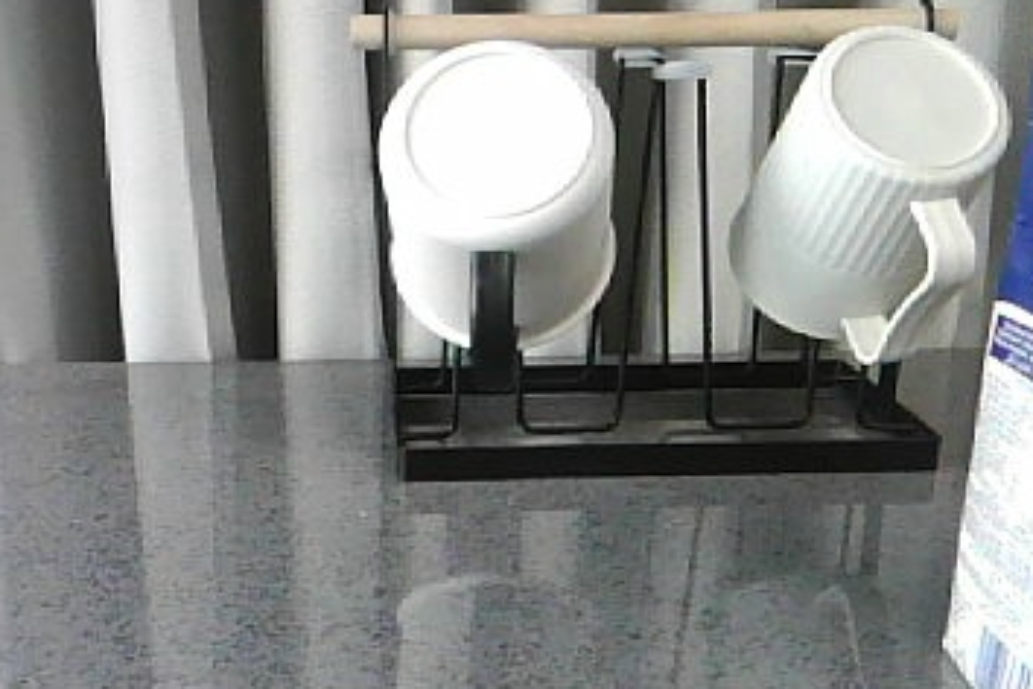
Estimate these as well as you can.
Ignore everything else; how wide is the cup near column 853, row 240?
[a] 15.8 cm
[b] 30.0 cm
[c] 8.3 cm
[c] 8.3 cm
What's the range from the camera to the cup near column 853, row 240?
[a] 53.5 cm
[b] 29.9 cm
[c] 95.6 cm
[a] 53.5 cm
